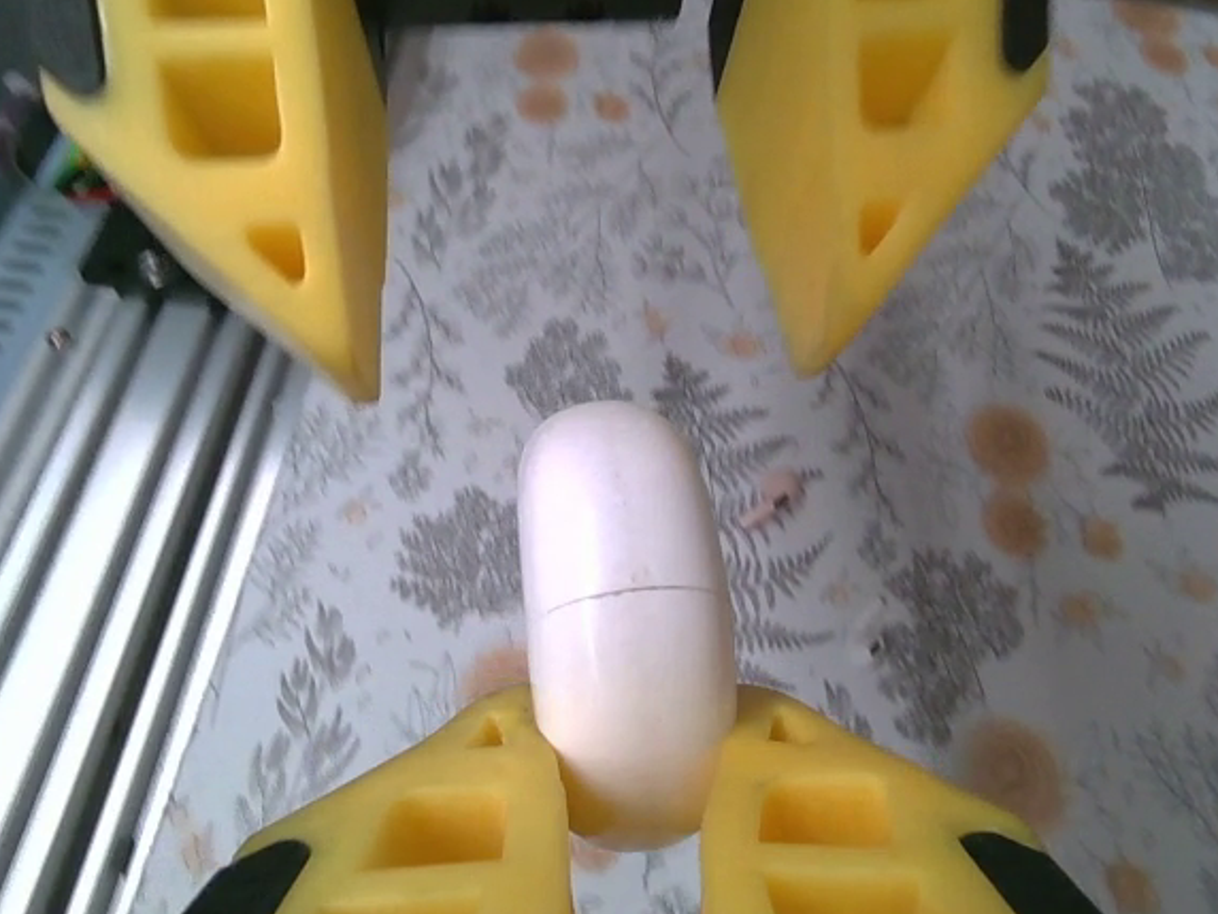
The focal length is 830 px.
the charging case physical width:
2.0 centimetres
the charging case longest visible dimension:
4.3 centimetres
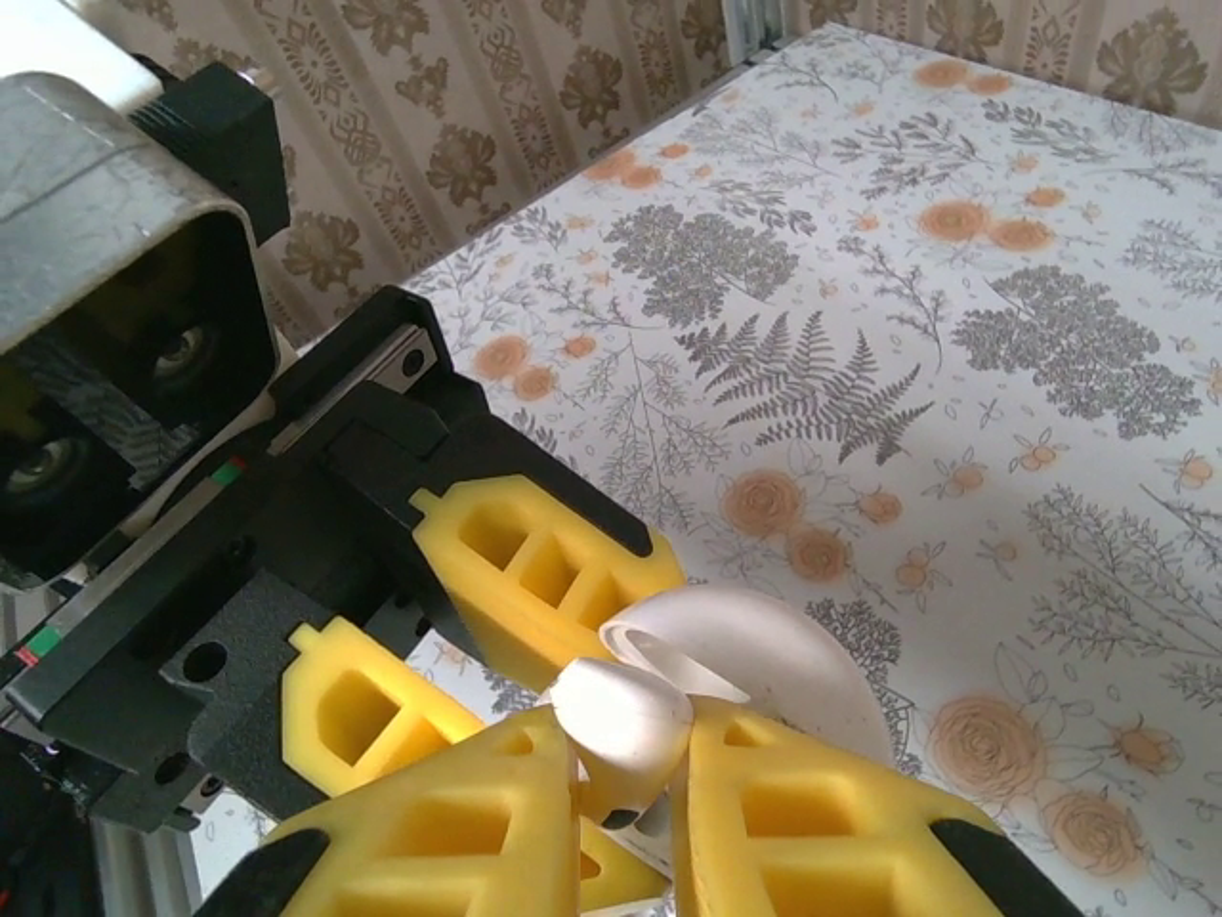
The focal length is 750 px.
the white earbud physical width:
1.3 centimetres
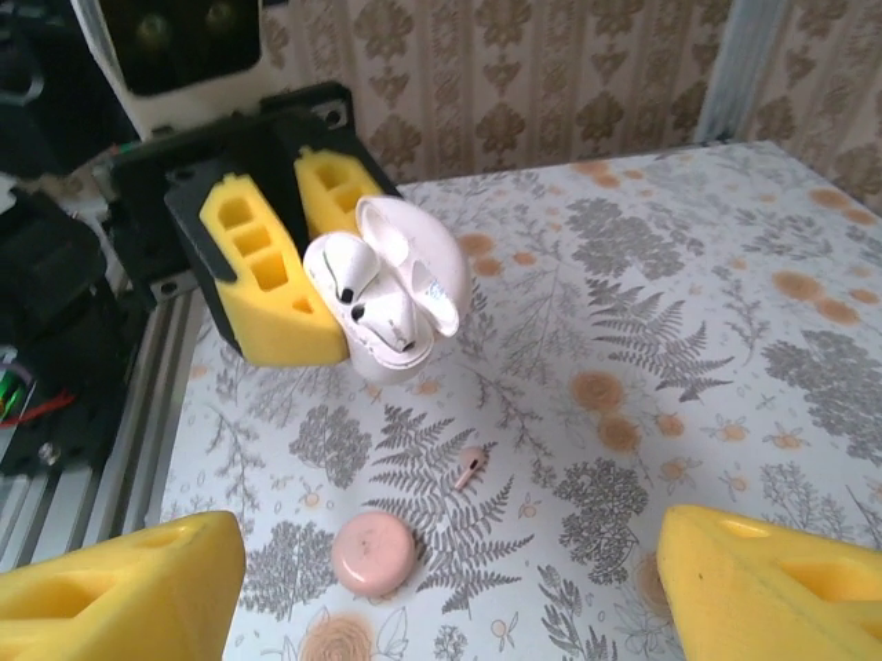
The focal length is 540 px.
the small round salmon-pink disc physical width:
4.8 centimetres
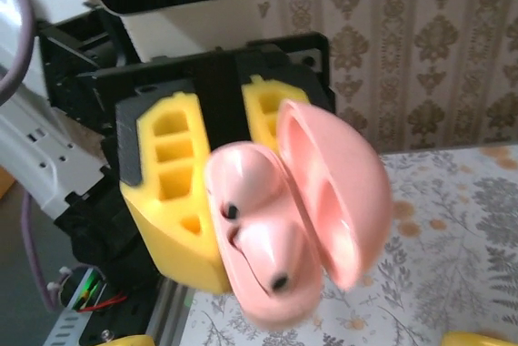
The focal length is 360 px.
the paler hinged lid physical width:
2.0 centimetres
